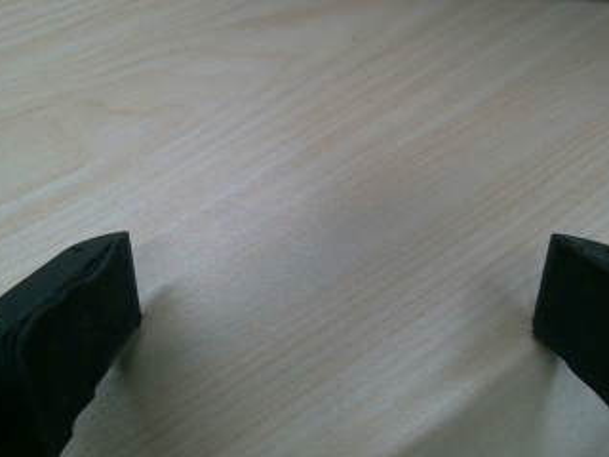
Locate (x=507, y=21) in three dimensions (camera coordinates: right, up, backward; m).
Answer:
(0.070, 0.071, -0.143)

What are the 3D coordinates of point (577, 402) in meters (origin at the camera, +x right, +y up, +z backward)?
(0.059, -0.038, -0.089)

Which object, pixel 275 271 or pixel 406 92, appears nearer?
pixel 275 271

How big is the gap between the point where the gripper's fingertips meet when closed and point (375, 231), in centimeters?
1.4

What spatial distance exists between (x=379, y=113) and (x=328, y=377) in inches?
3.05

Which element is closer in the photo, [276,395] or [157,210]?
[276,395]

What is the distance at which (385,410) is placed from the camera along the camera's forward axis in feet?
0.29

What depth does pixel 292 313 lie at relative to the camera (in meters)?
0.10

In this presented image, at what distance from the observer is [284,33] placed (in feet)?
0.46

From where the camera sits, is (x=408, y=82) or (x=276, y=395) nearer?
(x=276, y=395)

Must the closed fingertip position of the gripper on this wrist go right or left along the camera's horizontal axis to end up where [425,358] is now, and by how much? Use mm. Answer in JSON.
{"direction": "right", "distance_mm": 19}

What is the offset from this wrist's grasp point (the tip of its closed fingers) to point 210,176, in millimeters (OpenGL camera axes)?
(-34, 22, -1)

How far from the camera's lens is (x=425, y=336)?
0.10m

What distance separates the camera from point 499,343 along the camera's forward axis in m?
0.10

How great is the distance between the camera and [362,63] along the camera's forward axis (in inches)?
5.27

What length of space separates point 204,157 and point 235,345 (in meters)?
0.05

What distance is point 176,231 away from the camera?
108mm

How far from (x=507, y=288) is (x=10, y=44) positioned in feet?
0.56

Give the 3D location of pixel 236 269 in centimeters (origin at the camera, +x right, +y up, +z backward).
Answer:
(-1.7, -1.0, -10.3)

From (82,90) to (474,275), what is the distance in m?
0.13

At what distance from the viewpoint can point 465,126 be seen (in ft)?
0.40

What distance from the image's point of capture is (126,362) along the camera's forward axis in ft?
0.30

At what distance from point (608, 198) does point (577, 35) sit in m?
0.07

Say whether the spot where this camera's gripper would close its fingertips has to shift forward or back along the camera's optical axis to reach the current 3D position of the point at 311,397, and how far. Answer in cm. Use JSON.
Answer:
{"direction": "back", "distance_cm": 2.4}

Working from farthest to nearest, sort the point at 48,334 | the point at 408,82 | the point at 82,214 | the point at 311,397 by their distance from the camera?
1. the point at 408,82
2. the point at 82,214
3. the point at 311,397
4. the point at 48,334

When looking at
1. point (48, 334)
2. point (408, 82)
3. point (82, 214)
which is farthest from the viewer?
point (408, 82)
